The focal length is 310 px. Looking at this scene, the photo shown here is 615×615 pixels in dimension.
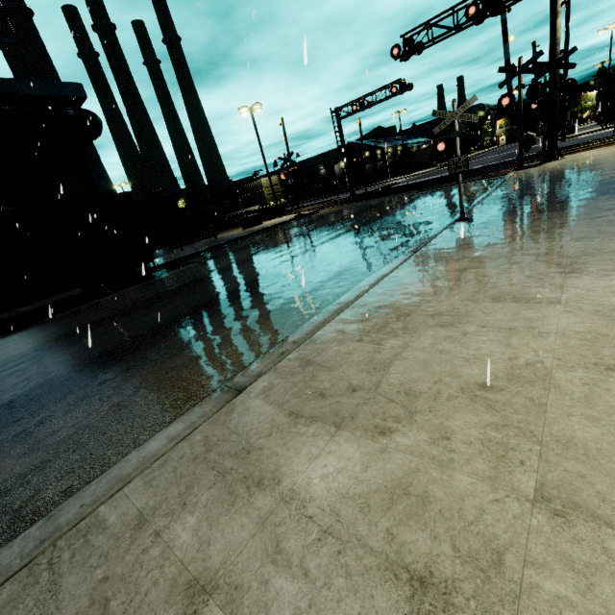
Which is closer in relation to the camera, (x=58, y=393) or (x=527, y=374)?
(x=527, y=374)

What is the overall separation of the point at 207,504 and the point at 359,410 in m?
1.31

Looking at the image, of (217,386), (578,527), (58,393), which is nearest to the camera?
(578,527)

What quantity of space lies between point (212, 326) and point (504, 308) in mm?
5051

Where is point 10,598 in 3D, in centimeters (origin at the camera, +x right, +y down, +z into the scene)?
(-177, 173, 183)

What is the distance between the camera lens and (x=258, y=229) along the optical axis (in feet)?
79.9

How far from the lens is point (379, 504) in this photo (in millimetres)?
1802

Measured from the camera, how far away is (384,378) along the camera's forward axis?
2881mm

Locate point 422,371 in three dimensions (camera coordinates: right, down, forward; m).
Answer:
(1.06, 0.59, 2.83)

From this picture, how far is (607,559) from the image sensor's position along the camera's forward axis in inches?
52.4

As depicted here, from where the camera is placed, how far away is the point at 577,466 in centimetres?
172

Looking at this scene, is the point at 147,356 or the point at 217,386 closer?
the point at 217,386

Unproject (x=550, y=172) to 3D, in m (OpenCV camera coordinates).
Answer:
(10.06, -5.60, 12.75)

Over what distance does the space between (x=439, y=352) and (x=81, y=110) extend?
23.3 meters

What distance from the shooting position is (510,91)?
15.6 meters

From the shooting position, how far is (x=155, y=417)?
3.73 m

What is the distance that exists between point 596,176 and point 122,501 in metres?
13.7

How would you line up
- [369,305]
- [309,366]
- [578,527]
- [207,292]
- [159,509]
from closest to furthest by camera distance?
[578,527] → [159,509] → [309,366] → [369,305] → [207,292]

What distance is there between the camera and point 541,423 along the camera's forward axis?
2025 mm

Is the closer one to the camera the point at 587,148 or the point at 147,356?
the point at 147,356

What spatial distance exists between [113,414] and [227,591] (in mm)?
3248

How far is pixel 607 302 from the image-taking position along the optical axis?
3.11 m

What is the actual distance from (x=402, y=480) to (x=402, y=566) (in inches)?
18.2
